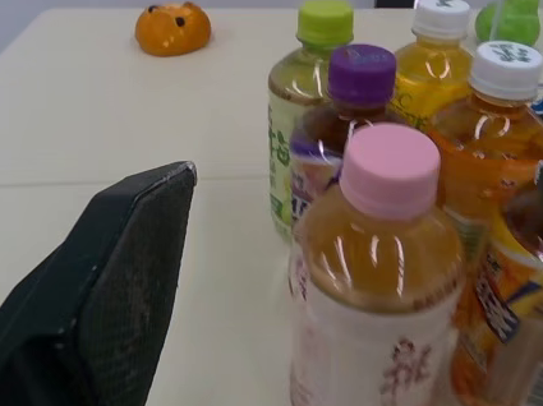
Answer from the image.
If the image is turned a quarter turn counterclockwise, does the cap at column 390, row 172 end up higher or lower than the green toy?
lower
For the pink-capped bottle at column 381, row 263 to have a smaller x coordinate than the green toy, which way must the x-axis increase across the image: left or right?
right
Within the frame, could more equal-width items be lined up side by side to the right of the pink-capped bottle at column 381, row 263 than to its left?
no
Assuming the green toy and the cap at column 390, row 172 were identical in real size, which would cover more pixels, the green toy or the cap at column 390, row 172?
the cap
